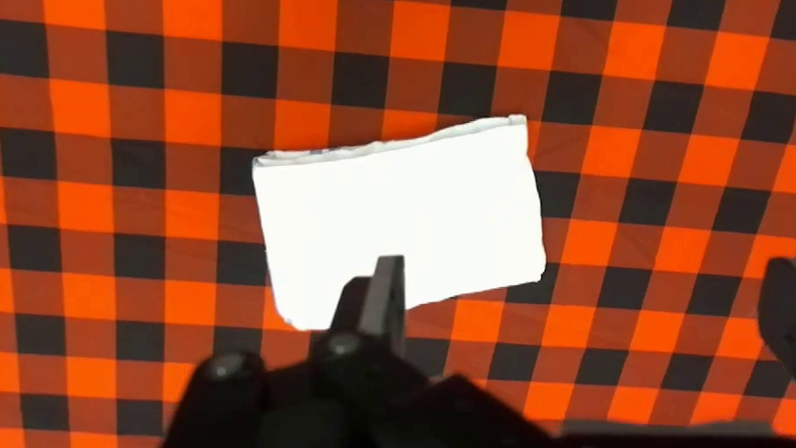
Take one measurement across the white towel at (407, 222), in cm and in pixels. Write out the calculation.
Real size ≈ 22.4 cm
Edges: (266, 245), (538, 201)
Size in pixels = sqrt((538 - 266)^2 + (245 - 201)^2) = 276 px
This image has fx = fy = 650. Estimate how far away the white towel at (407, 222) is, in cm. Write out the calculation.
Distance from the camera = focal length * real size / size in pixels = 650 * 22.4 / 276 = 52.8 cm
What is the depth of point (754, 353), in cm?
59.2
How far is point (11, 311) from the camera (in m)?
0.543
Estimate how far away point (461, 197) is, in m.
0.524
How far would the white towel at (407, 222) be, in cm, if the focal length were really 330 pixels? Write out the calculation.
Distance from the camera = focal length * real size / size in pixels = 330 * 22.4 / 276 = 26.8 cm
